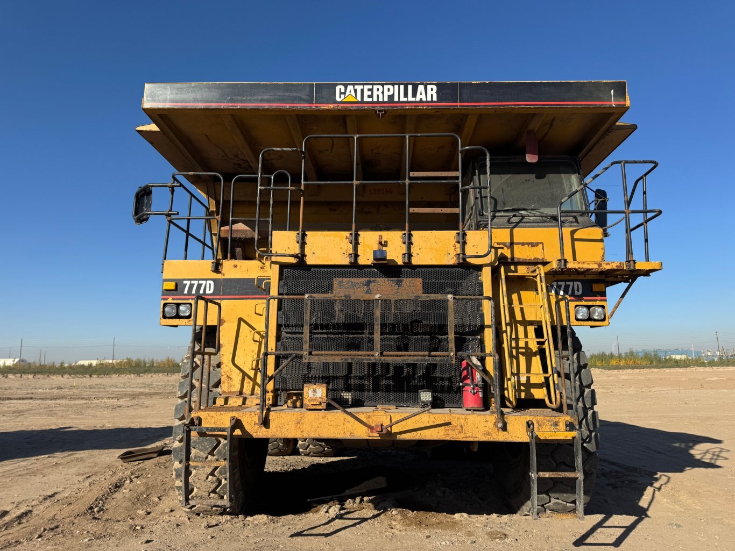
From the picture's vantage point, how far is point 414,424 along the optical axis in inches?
143

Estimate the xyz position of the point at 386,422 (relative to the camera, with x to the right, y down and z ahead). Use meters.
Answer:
(0.14, 1.12, 3.66)

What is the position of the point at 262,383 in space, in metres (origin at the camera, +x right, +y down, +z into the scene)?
(-0.81, 0.83, 3.71)

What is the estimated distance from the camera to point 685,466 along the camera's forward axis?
7359 mm

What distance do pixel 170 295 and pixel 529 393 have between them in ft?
11.8

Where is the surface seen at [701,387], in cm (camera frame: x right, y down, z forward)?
(1394, 469, 2012)

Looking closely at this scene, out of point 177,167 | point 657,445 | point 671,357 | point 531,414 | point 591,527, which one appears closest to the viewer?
point 531,414

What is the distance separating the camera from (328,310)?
4.34 metres

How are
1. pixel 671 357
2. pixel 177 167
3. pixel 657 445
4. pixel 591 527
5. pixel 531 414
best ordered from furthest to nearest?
1. pixel 671 357
2. pixel 657 445
3. pixel 177 167
4. pixel 591 527
5. pixel 531 414

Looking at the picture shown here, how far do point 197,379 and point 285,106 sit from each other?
2.87m

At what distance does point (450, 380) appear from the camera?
4254mm

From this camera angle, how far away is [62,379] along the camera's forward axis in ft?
96.2

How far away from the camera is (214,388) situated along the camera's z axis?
15.3 ft

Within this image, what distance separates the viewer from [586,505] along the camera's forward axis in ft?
16.5

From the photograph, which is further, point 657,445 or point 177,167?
point 657,445

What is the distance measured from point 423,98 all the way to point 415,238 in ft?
4.92

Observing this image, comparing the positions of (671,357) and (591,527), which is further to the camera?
(671,357)

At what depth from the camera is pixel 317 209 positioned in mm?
6270

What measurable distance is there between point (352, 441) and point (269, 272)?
69.5 inches

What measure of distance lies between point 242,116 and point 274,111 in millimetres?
404

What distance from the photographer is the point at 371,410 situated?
3846mm

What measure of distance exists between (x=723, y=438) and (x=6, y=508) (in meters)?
11.8
